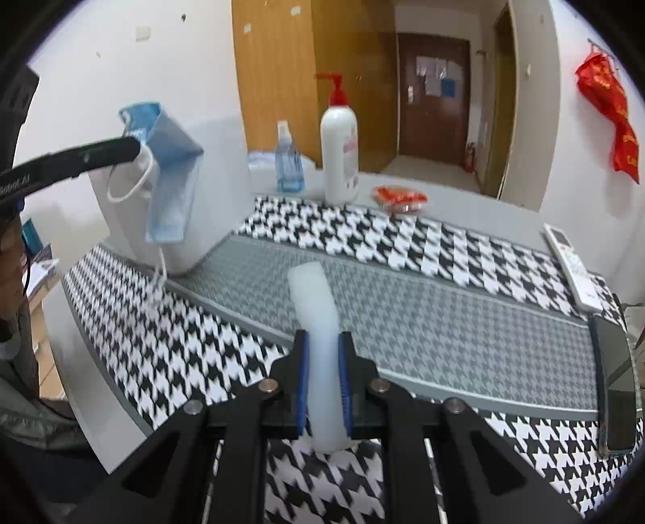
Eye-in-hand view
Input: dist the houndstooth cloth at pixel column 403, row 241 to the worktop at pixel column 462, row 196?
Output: approximately 8.3 in
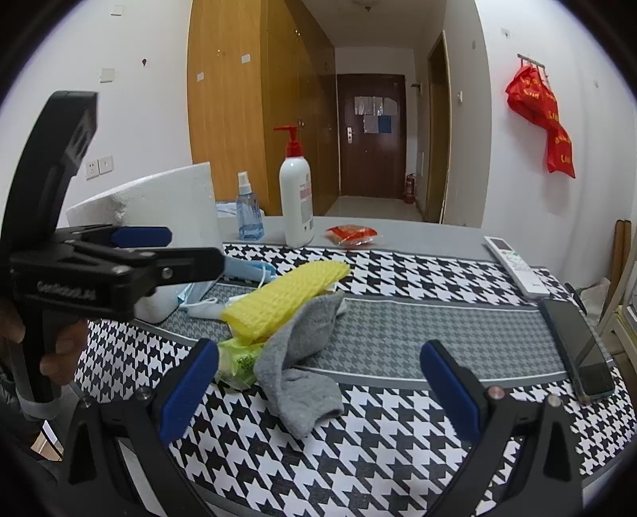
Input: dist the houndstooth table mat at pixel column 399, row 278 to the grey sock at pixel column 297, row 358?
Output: approximately 7.2 in
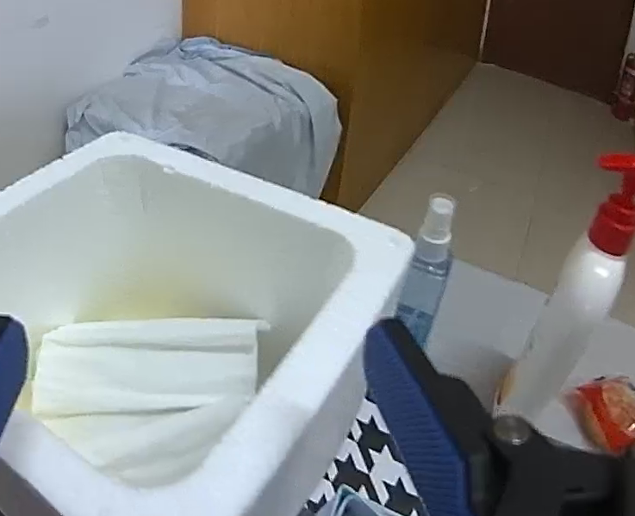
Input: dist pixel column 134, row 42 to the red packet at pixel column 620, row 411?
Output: approximately 56.9 in
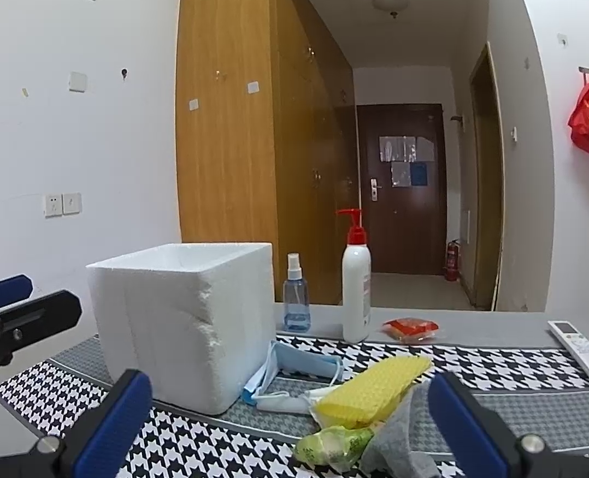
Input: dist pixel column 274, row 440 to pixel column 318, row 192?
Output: approximately 83.0 in
